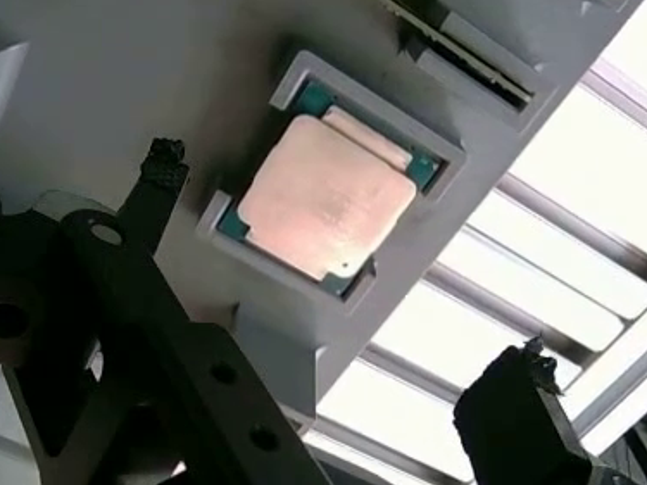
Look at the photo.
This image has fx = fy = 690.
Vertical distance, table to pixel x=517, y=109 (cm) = 2.8
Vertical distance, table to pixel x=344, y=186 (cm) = 2.0
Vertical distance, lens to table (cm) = 20.7
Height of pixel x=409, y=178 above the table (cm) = 1.7
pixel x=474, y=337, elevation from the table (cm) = 0.0
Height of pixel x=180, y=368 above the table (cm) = 14.1
